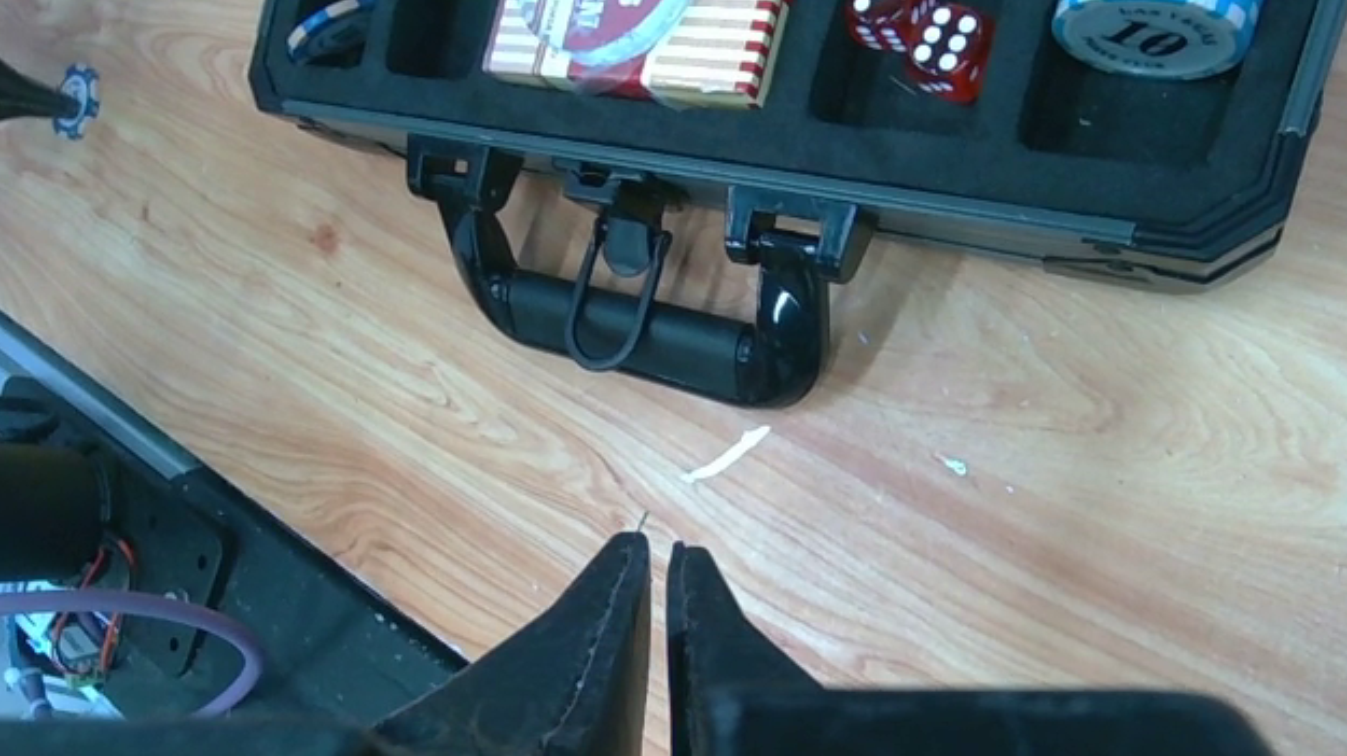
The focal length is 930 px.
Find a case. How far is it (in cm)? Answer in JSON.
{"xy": [1104, 175], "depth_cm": 19.6}
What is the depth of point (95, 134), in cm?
47.2
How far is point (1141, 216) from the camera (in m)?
0.193
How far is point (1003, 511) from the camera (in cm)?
25.3
